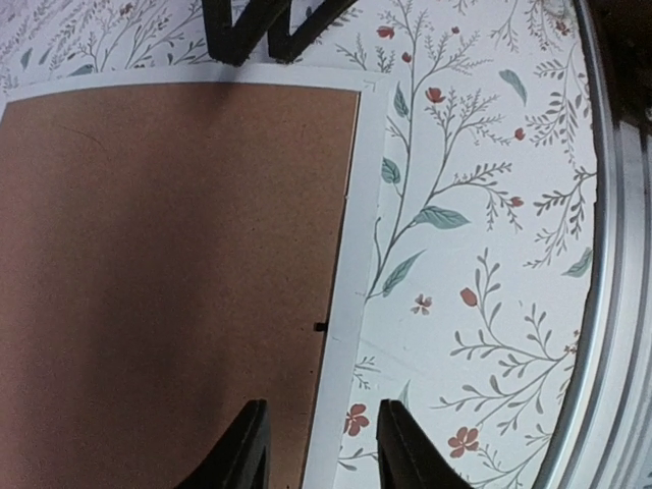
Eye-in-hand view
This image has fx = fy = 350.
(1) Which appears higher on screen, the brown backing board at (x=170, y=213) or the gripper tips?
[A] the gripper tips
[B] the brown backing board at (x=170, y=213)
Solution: [B] the brown backing board at (x=170, y=213)
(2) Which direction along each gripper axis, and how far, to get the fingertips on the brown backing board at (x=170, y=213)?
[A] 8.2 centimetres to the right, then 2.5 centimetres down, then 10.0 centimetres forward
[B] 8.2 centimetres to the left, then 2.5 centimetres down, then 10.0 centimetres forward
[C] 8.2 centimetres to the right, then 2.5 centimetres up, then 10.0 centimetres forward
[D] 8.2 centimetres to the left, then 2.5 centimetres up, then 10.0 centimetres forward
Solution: [D] 8.2 centimetres to the left, then 2.5 centimetres up, then 10.0 centimetres forward
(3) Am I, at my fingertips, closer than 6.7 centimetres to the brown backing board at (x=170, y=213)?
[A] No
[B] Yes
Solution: [A] No
